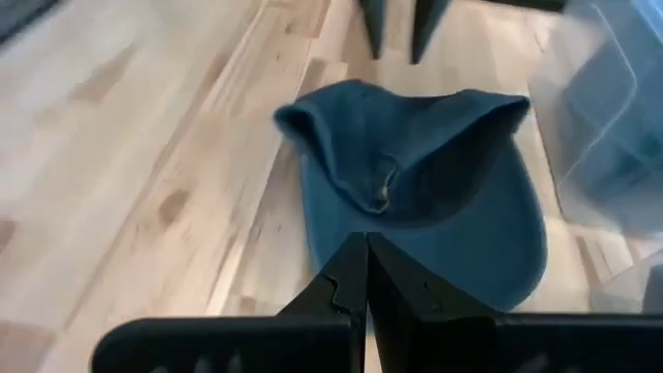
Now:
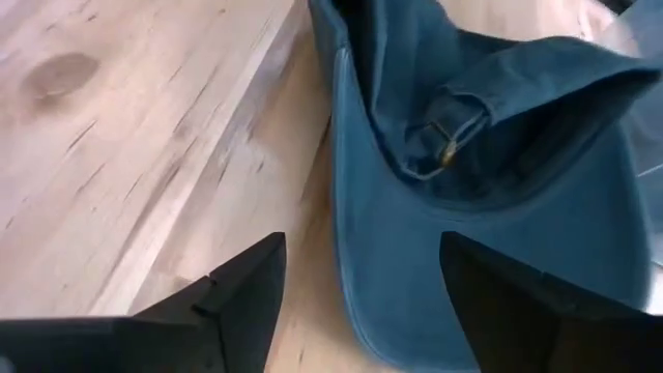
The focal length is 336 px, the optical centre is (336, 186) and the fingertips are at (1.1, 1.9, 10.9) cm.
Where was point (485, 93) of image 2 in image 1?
[397, 152]
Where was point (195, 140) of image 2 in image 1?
[241, 221]
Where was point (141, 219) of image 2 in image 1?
[220, 268]
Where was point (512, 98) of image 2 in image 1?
[413, 151]
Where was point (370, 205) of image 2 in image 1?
[339, 237]
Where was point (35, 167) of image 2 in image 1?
[169, 252]
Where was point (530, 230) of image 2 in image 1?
[462, 230]
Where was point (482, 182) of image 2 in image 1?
[431, 204]
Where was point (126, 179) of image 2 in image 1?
[209, 250]
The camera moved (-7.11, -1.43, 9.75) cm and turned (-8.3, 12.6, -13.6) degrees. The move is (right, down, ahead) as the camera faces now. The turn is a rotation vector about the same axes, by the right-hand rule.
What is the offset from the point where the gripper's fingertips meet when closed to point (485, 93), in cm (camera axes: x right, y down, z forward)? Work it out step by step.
Same point in image 1: (397, 152)
Lens distortion: small
Without the rotation = (397, 152) rotated by (8.3, -12.6, 13.6) degrees = (336, 110)
Disparity in x = 336 - 485 = -149 px
Pixels from centre = 336 - 336 = 0 px
Depth = (focal length × move right - pixels from centre × move ahead) / disparity = (336 × (-7.11) - 0 × 9.75) / (-149) = (-2388.96 - 0) / (-149) = -2388.96 / (-149) = 16.0 cm
Right of the camera = (x - centre x) × depth / focal length = (485 - 336) × 16.0 / 336 = 7.1 cm
Down from the camera = (y - centre y) × depth / focal length = (93 - 186) × 16.0 / 336 = -4.4 cm
Offset = (right, down, depth) - fingertips = (7.1, -4.4, 16.0) - (1.1, 1.9, 10.9) = (6.0, -6.3, 5.1) cm
Between the fingers? no
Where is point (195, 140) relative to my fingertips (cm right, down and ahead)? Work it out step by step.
Same point in image 1: (241, 221)
Lens distortion: small
Without the rotation = (241, 221) rotated by (8.3, -12.6, 13.6) degrees = (155, 139)
Disparity in x = 155 - 195 = -40 px
Pixels from centre = 155 - 336 = -181 px
Depth = (focal length × move right - pixels from centre × move ahead) / disparity = (336 × (-7.11) - (-181) × 9.75) / (-40) = (-2388.96 - (-1764.75)) / (-40) = -624.21 / (-40) = 15.6 cm
Right of the camera = (x - centre x) × depth / focal length = (195 - 336) × 15.6 / 336 = -6.5 cm
Down from the camera = (y - centre y) × depth / focal length = (140 - 186) × 15.6 / 336 = -2.1 cm
Offset = (right, down, depth) - fingertips = (-6.5, -2.1, 15.6) - (1.1, 1.9, 10.9) = (-7.6, -4.0, 4.7) cm
Between the fingers? no
